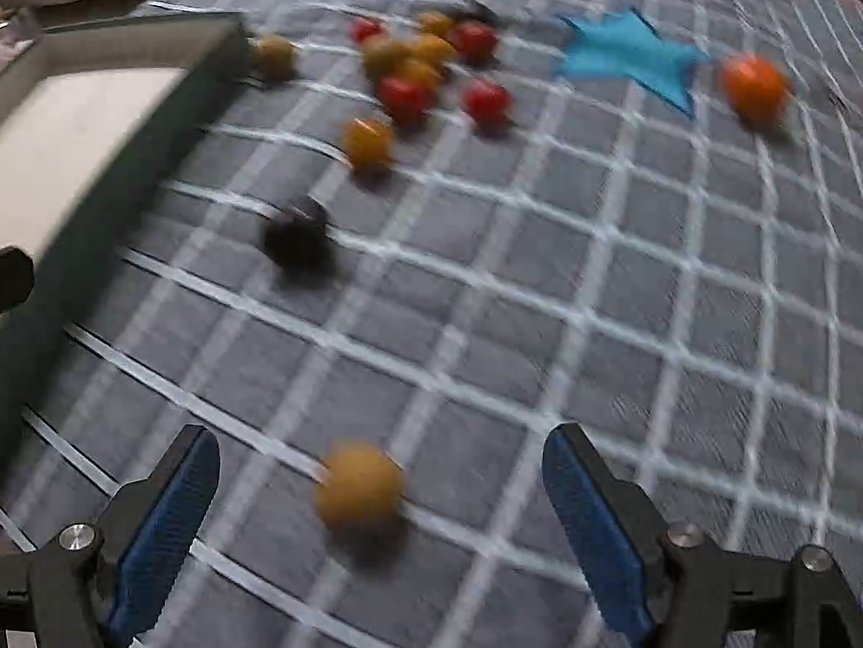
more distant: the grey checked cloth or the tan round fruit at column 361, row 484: grey checked cloth
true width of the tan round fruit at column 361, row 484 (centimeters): 2.4
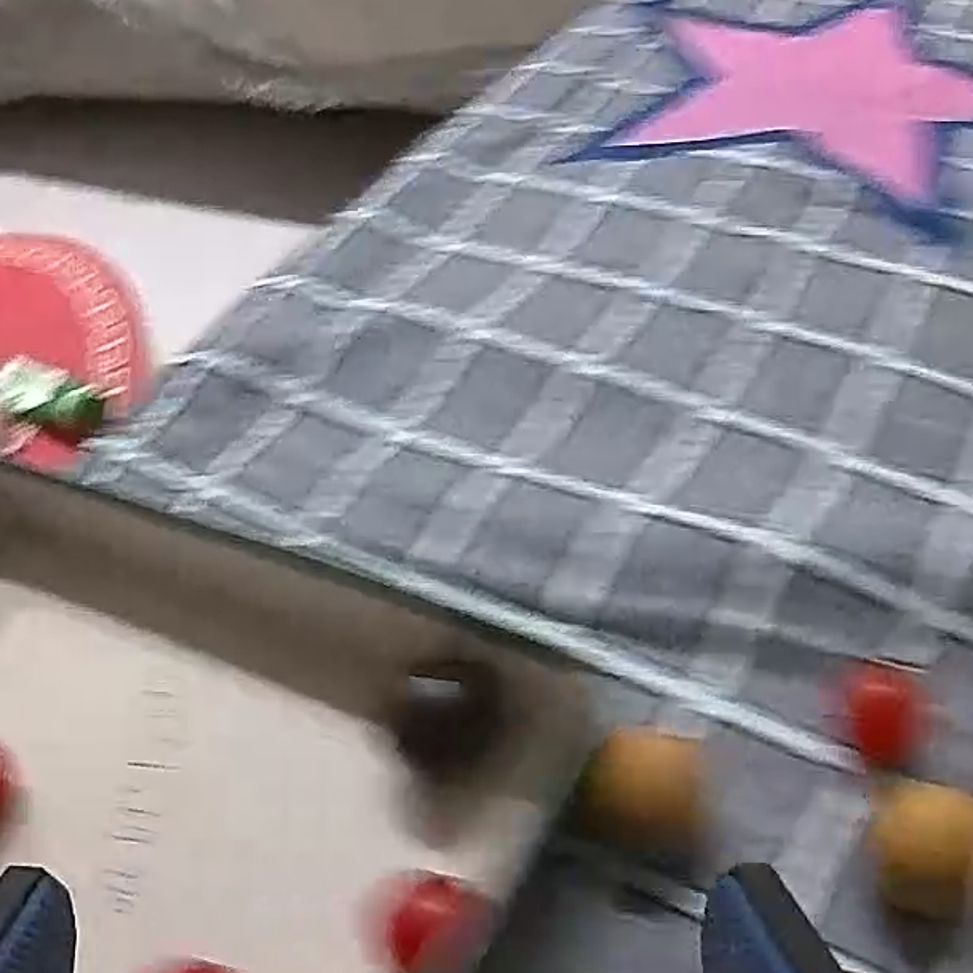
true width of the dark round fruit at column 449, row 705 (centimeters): 2.5
